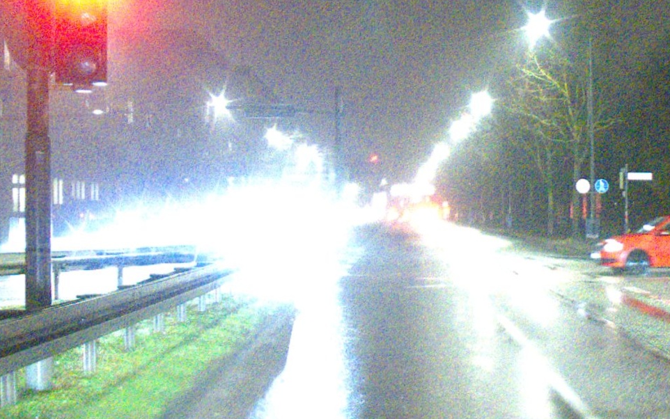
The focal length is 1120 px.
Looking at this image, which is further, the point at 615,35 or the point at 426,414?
the point at 615,35

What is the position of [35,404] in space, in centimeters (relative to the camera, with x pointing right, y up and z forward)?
(-202, -126, 781)

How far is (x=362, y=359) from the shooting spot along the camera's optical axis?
12310mm

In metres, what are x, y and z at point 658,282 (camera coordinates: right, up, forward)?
(6.92, -1.50, 23.58)

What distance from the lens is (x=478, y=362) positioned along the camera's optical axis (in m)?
12.1

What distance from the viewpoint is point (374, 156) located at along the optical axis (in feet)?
139

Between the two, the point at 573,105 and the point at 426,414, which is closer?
the point at 426,414

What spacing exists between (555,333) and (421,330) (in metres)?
1.80

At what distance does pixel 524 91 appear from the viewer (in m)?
56.7

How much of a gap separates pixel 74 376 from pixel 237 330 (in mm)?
3760

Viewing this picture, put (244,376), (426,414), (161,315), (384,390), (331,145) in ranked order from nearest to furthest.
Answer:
(426,414) → (384,390) → (244,376) → (161,315) → (331,145)

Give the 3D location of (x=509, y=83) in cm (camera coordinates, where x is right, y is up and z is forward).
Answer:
(907, 624, 5810)

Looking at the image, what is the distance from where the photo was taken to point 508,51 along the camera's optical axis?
58.4m

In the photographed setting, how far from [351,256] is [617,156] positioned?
53.8 feet

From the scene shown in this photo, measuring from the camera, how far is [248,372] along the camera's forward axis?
1115 cm

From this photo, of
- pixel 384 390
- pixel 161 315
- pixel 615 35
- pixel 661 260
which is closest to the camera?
pixel 384 390

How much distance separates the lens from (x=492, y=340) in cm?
1388

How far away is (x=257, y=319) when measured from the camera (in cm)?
1475

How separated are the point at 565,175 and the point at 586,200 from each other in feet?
4.98

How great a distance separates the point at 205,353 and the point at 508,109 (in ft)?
156

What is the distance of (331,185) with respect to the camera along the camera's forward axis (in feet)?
139

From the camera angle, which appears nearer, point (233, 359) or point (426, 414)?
point (426, 414)

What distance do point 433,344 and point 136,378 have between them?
16.1 ft
